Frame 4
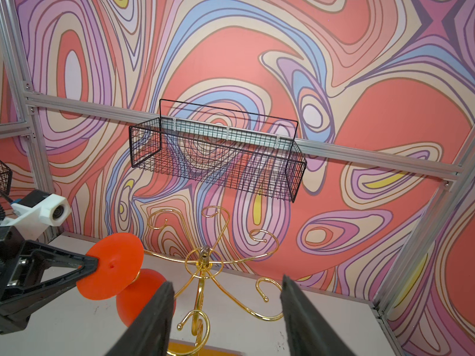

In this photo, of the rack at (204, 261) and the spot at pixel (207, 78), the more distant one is the spot at pixel (207, 78).
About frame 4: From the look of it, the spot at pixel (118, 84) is 56.0 cm from the camera.
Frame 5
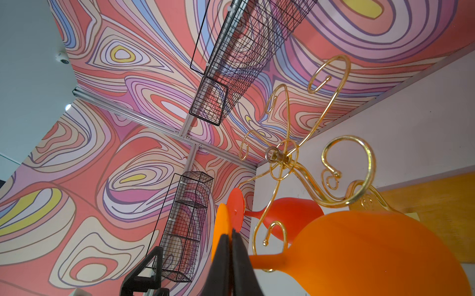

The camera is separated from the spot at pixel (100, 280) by 57.7 cm.
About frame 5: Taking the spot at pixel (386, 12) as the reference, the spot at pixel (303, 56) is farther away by 10.8 cm.
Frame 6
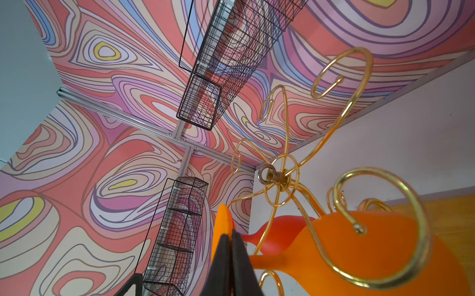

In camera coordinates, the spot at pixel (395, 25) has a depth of 33.3 cm.
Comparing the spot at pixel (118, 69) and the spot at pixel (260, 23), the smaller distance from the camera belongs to the spot at pixel (260, 23).
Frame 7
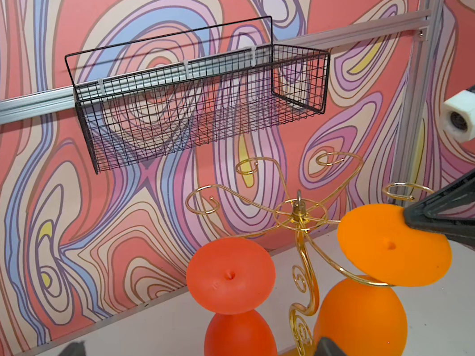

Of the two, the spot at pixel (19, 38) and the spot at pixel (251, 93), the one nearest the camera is the spot at pixel (19, 38).
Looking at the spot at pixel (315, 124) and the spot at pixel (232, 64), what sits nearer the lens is the spot at pixel (232, 64).
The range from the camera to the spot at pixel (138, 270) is 64.9 cm.
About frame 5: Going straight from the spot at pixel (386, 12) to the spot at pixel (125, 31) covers 67.6 cm.
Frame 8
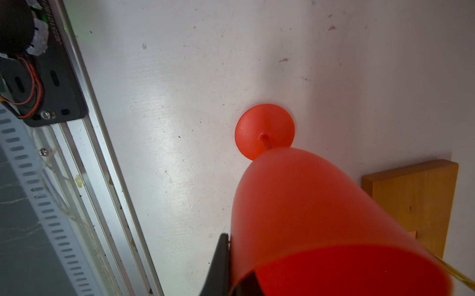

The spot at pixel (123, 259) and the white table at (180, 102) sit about 25.6 cm from each other.
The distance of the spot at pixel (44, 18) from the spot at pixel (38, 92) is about 7.5 cm.
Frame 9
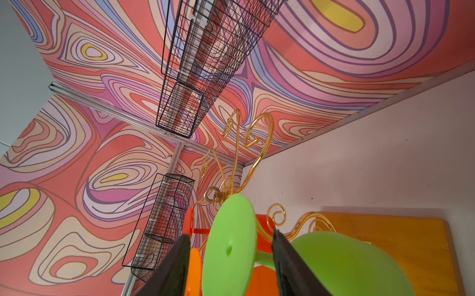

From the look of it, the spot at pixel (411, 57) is 32.9 cm from the camera.
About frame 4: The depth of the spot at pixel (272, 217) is 66.7 cm.
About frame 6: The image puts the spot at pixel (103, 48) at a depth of 52.2 cm.
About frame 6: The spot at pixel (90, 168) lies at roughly 66.0 cm from the camera.
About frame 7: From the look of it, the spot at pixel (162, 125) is 58.1 cm from the camera.
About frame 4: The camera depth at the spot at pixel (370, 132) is 55.1 cm.
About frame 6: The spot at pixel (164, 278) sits 61.3 cm from the camera.
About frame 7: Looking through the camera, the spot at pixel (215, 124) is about 63.8 cm away.
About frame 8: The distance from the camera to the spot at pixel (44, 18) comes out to 17.5 cm.
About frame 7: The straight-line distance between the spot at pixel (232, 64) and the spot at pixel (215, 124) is 12.1 cm.
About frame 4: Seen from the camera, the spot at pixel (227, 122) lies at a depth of 57.9 cm.
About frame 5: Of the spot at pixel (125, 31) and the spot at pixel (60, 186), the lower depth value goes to the spot at pixel (125, 31).
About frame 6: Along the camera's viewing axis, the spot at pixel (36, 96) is 61.0 cm out.
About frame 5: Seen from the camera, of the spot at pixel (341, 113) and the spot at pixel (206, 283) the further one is the spot at pixel (341, 113).
